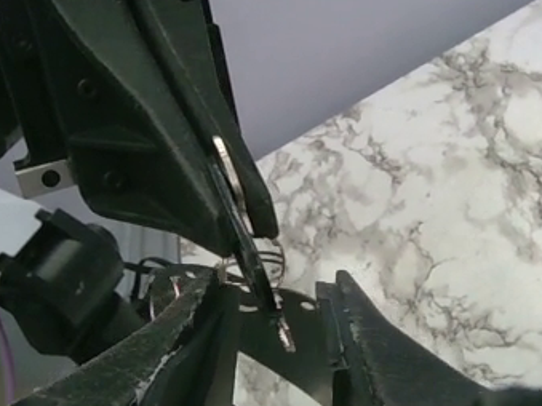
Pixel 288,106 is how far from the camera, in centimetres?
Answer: The depth is 75.1 cm.
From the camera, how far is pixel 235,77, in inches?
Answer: 28.6 in or so.
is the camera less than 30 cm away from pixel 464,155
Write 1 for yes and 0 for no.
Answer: 0
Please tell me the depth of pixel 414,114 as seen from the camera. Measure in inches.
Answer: Estimated at 24.6 in.
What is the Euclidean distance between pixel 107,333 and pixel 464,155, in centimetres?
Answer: The distance is about 32.7 cm.
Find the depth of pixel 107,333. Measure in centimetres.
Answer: It's 49.0 cm away.
